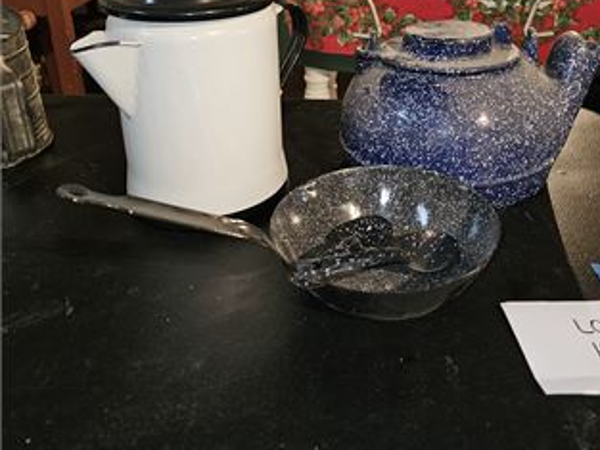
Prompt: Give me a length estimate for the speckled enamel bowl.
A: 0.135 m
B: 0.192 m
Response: B

